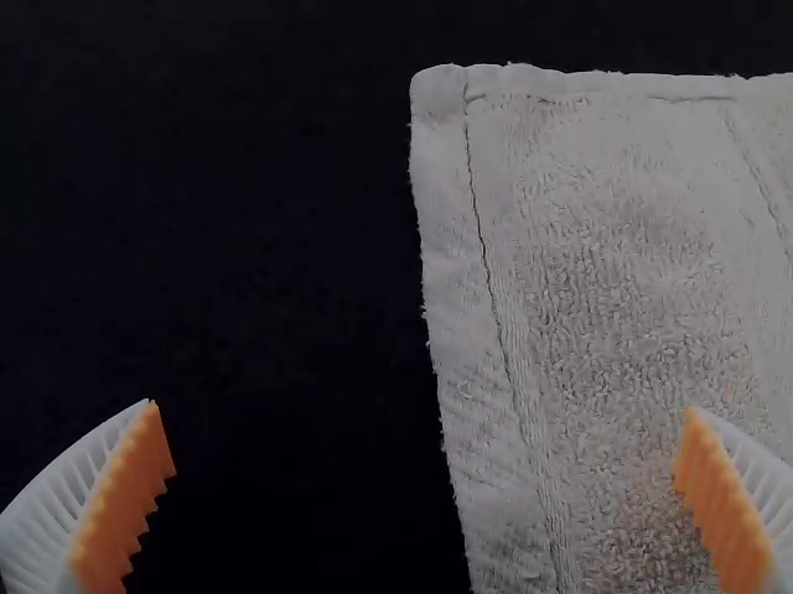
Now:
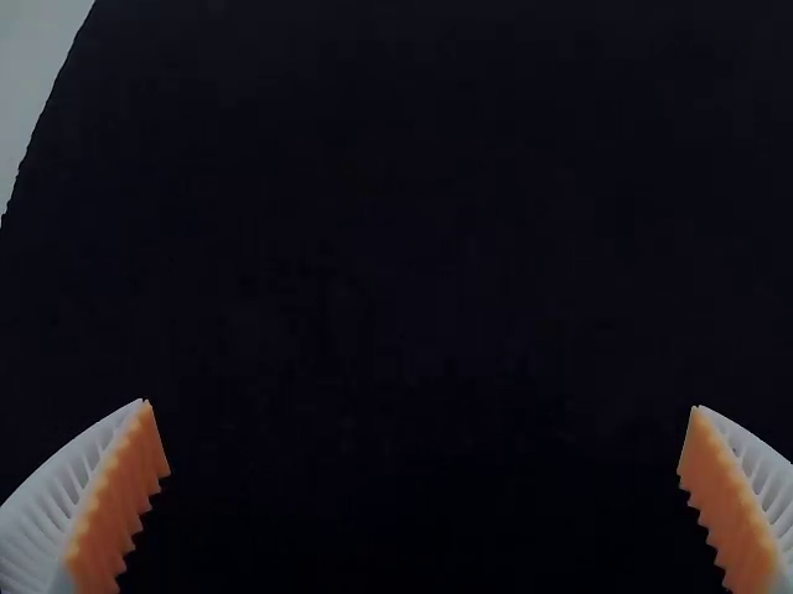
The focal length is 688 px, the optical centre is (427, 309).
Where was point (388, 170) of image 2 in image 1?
[300, 138]
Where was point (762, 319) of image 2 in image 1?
out of view
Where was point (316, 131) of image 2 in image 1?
[194, 78]
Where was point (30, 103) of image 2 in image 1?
out of view
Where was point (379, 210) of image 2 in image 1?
[276, 226]
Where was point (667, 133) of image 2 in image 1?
[776, 50]
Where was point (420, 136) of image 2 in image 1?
[363, 68]
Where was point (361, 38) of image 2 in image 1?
out of view
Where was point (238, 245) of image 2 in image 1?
[52, 312]
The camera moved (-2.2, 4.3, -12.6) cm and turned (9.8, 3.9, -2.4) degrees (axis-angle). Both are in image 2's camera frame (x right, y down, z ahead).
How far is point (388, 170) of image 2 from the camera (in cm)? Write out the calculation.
Match in image 1: (300, 138)
Lens distortion: too large to triangulate
Estimated depth: about 28.0 cm
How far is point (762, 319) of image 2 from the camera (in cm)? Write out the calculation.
Match in image 1: out of view, so can't triangulate
Estimated depth: about 24.2 cm
